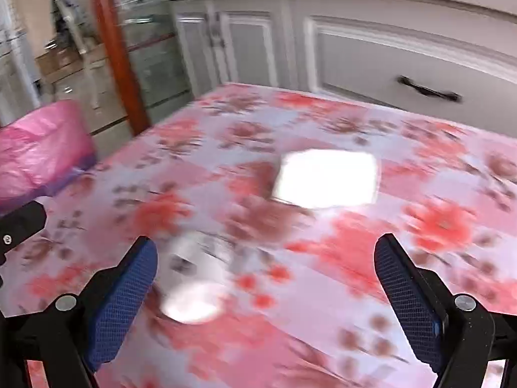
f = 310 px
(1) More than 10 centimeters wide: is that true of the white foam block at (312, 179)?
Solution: no
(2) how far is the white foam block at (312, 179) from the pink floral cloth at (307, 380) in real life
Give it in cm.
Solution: approx. 16.5 centimeters
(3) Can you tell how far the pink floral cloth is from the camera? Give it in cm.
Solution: approx. 15.9 centimeters
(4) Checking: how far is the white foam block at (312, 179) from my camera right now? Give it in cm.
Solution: approx. 26.8 centimeters
